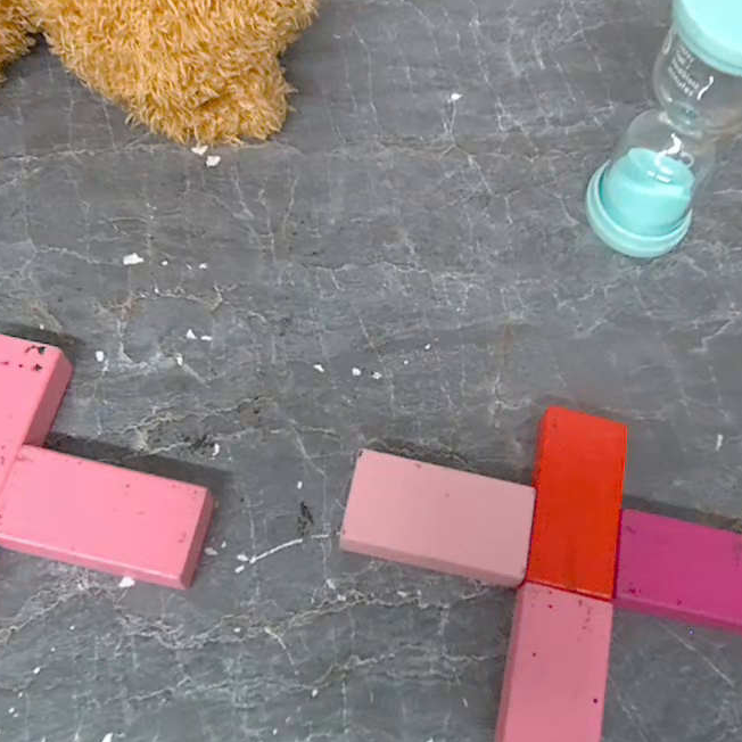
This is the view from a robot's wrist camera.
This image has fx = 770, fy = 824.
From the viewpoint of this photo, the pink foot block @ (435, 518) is 24.6 cm away.
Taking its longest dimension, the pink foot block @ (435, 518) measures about 6.0 cm.
